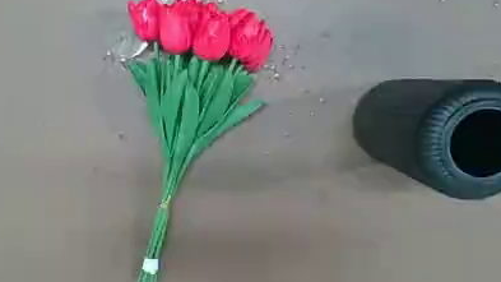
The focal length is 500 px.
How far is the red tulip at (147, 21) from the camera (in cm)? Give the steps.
Physical span ~ 4.2 cm
Opposite edges: (141, 0), (153, 40)
Span in the image = sqrt((153 - 141)**2 + (40 - 0)**2) = 42 px
Depth = focal length * physical span / span in the image = 500 * 4.2 / 42 = 50.0 cm
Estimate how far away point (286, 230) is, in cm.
59.1
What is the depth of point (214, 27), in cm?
51.2
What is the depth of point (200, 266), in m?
0.604
